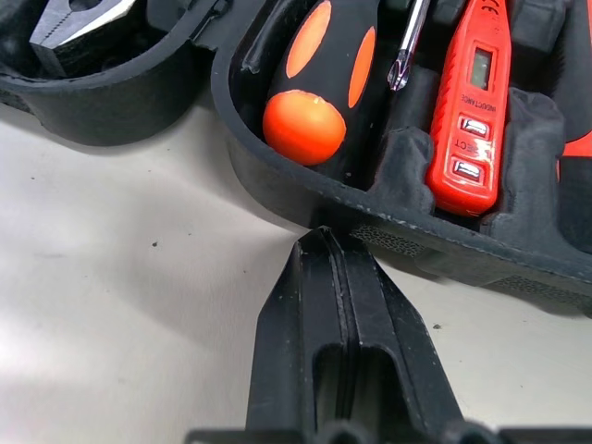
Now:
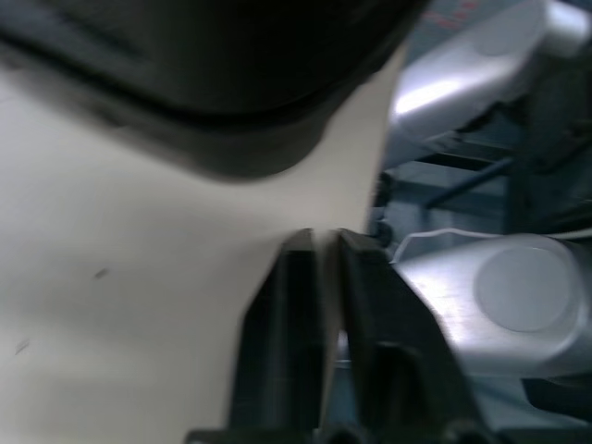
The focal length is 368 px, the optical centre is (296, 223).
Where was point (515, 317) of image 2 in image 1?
out of view
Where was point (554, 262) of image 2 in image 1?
out of view
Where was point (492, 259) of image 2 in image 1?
out of view
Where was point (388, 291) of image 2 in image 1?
on the gripper
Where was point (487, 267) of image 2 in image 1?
out of view
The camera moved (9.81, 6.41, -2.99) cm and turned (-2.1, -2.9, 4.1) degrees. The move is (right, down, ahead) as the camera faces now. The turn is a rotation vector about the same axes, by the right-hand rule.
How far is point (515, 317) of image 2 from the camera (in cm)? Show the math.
In image 1: out of view, so can't triangulate
Depth by eye ≈ 23.2 cm
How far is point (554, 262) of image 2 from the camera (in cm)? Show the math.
In image 1: out of view, so can't triangulate
Depth by eye ≈ 23.0 cm
